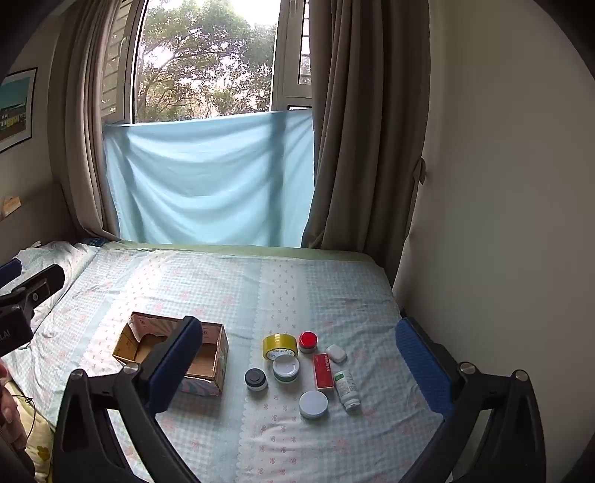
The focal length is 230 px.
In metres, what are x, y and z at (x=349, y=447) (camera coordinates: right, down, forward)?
(0.119, 0.450, 0.378)

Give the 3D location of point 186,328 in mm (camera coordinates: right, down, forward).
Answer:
(-52, 34, 94)

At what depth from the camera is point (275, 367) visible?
0.535m

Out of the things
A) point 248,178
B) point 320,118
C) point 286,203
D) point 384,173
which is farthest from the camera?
point 286,203

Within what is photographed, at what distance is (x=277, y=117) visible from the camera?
0.952 meters

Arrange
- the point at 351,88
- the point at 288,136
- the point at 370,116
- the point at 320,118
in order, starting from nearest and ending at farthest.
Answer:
1. the point at 351,88
2. the point at 370,116
3. the point at 320,118
4. the point at 288,136

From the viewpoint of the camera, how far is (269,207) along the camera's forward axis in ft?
3.949

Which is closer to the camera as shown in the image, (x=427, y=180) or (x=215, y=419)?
(x=215, y=419)

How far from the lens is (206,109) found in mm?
931

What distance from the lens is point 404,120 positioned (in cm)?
76.2

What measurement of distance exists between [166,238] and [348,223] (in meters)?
1.099

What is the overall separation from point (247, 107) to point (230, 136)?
0.579ft

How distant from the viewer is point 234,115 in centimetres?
94.9

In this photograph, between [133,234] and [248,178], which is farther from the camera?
[133,234]

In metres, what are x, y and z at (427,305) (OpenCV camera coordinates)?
(0.534, 0.213, 0.820)

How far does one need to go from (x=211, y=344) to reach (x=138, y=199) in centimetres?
108.8

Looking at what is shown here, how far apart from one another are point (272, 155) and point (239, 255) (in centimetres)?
51.3

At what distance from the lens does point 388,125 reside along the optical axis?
78.0 cm

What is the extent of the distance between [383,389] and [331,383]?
0.511 feet

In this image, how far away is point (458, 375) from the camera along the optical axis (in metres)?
0.061

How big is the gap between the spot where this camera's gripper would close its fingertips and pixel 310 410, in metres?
0.458

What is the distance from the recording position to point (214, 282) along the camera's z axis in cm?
85.0

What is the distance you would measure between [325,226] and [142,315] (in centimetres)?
82.0

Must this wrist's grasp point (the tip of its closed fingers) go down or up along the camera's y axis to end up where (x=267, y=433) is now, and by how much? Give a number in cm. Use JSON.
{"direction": "down", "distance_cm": 38.8}

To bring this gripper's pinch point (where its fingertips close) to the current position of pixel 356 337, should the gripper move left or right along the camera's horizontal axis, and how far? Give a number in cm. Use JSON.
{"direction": "right", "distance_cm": 17.9}

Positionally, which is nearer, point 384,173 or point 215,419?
point 215,419

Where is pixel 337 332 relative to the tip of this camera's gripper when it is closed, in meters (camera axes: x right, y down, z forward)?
(0.123, 0.210, 0.560)
